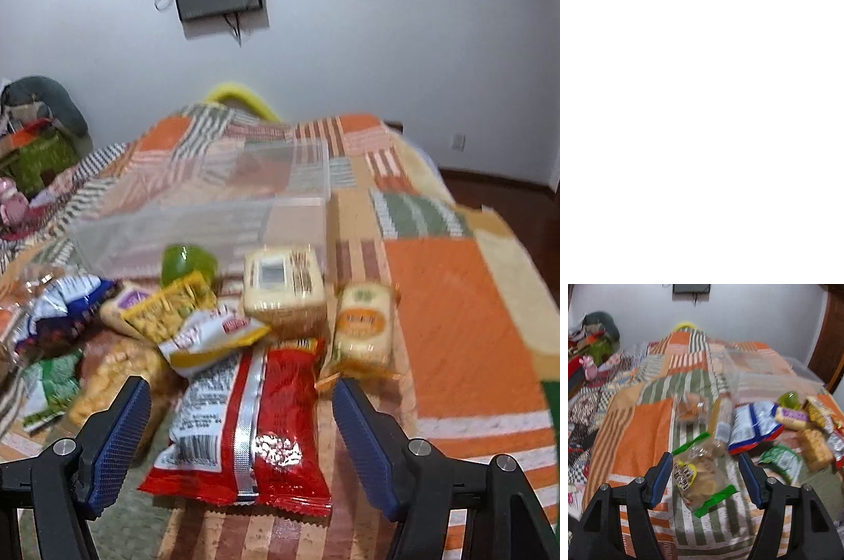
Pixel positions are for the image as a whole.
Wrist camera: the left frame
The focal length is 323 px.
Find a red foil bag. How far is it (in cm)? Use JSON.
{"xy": [255, 423], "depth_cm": 14.0}
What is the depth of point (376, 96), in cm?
124.3
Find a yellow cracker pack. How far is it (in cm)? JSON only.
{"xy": [283, 285], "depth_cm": 19.0}
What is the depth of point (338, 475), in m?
0.139
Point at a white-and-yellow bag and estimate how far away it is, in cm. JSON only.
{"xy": [213, 337], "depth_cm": 17.4}
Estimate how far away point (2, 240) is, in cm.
86.2
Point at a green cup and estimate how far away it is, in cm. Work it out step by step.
Location: (187, 264)
Endpoints: (161, 266), (217, 261)
Size in pixels = √((217 - 161)² + (266 - 261)²) = 56 px
Physical size ≈ 4.4 cm
Depth = focal length × physical size / size in pixels = 323 × 4.4 / 56 = 25.4 cm
